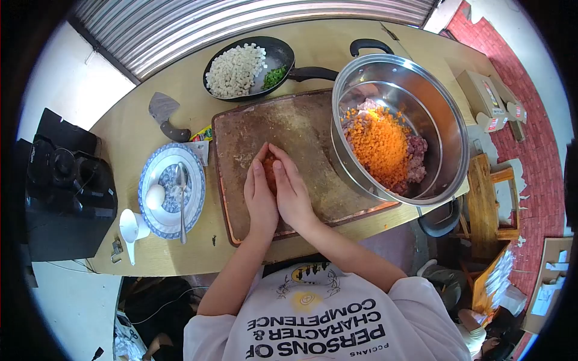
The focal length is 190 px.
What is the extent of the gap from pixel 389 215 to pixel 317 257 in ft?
0.58

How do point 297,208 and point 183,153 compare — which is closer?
point 297,208

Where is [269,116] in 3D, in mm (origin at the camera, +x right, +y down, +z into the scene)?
(-61, -148, 379)

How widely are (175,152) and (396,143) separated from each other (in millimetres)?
476

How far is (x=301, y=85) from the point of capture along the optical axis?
40.7 cm

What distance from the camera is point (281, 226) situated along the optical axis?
350 mm

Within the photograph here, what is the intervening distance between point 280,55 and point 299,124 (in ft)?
0.78

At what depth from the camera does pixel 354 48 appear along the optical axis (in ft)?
0.80

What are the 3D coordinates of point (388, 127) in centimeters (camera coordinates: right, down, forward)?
(16.7, -10.6, 29.8)

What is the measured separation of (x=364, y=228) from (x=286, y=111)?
29.8 centimetres

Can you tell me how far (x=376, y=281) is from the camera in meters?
0.26

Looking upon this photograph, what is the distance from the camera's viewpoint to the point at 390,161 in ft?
1.02

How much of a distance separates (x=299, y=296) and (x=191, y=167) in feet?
1.11

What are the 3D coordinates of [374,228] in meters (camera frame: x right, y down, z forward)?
(0.161, 0.091, 0.355)

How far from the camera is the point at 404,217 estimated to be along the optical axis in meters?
0.35

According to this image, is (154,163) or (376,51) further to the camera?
(154,163)

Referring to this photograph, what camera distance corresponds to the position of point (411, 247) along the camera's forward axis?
1.30 meters

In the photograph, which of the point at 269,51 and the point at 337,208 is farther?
the point at 269,51

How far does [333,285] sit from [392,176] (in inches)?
9.22

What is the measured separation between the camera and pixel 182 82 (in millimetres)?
424

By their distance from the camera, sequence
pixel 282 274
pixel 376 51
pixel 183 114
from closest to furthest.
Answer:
pixel 376 51, pixel 282 274, pixel 183 114

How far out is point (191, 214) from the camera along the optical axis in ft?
1.13

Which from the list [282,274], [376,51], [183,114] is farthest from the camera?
[183,114]
